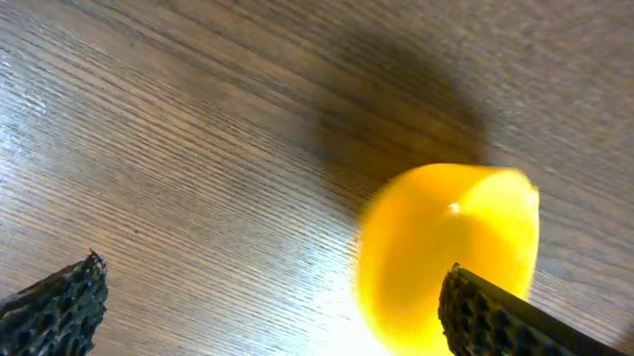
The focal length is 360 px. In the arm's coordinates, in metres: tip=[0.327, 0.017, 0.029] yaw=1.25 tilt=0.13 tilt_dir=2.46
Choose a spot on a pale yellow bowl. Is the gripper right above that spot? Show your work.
Pale yellow bowl: at (425, 227)
Spot straight below the gripper: (272, 213)
Error right in the picture: about 0.052 m
Error up in the picture: about 0.001 m
Picture right, in the arm's axes = (cos(yaw), sin(yaw)) = (cos(1.25), sin(1.25)) = (0.315, 0.949)
Picture up, in the arm's axes = (-sin(yaw), cos(yaw)) = (-0.949, 0.315)
Move = error right * picture right + error up * picture up = 0.052 * (0.315, 0.949) + 0.001 * (-0.949, 0.315) = (0.015, 0.050) m
Goal = tip + move = (0.327, 0.017) + (0.015, 0.050) = (0.342, 0.067) m
Length of the move = sqrt(0.015^2 + 0.050^2) = 0.052 m
Lined up (within 0.02 m)? 0.052 >= 0.02, so no
